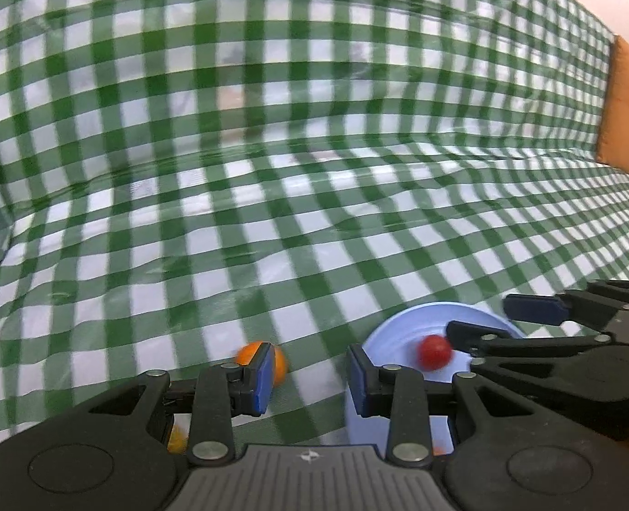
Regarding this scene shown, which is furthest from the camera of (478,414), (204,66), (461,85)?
(461,85)

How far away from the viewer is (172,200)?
1.234ft

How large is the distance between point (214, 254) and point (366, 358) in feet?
0.809

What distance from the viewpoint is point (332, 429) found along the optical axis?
23.4 cm

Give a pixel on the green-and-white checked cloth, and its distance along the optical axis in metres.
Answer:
[322, 192], 0.417 metres

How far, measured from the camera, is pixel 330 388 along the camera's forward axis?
25.9cm

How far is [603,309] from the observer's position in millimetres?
141

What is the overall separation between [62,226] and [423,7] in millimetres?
594

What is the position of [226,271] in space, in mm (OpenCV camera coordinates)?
(-84, 15, 318)

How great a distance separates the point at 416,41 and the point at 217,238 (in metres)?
0.417

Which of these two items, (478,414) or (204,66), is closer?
(478,414)

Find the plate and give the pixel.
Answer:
(395,334)

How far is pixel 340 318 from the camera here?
11.86 inches

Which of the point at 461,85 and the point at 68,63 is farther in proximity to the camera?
the point at 461,85

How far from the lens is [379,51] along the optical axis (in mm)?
429

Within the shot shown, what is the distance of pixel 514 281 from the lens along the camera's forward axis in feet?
1.188

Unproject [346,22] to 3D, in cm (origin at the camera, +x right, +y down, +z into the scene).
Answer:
(4.5, -32.4, 39.1)

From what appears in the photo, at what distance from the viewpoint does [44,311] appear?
24.8cm

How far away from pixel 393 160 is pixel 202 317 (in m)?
0.347
